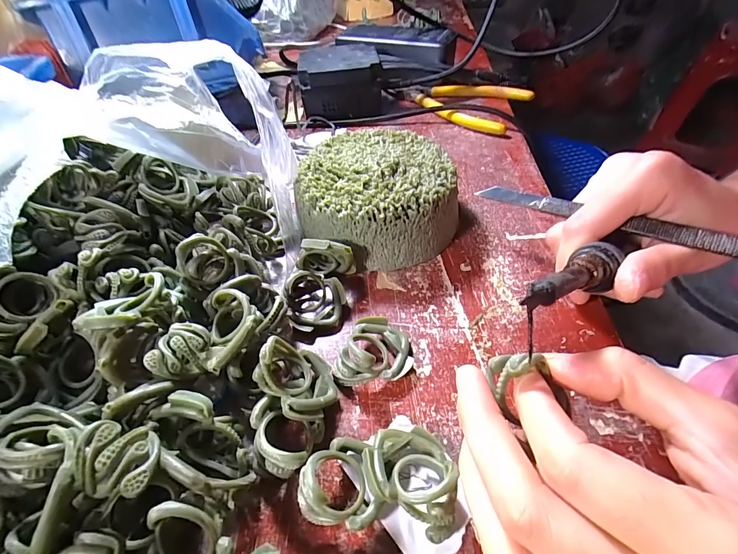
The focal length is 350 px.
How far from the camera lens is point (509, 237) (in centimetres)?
23.5

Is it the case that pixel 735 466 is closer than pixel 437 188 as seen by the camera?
Yes

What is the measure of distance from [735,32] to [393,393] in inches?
73.81

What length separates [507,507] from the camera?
94mm

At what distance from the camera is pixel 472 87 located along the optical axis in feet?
1.245

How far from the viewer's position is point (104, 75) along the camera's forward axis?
0.198 metres

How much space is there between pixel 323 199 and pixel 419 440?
134mm

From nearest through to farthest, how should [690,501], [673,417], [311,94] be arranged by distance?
[690,501]
[673,417]
[311,94]

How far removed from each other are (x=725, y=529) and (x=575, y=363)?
0.053 meters

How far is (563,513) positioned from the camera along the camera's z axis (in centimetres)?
8.9

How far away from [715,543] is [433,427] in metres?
0.094

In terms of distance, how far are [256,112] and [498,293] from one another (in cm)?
17.3

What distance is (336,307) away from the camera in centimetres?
19.5

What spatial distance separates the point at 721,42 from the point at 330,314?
1.834 metres

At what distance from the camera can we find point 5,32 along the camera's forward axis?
12.60 inches

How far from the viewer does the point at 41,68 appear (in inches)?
11.14

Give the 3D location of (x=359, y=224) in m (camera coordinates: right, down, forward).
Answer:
(-0.005, -0.029, 0.199)

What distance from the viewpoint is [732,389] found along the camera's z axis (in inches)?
10.49

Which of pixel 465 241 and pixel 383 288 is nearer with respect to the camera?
pixel 383 288

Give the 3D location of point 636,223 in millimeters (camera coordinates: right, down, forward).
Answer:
(128, -26, 169)

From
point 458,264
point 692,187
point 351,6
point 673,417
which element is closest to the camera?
point 673,417

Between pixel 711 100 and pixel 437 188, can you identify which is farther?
pixel 711 100

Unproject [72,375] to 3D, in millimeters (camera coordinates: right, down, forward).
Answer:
(-143, 48, 171)
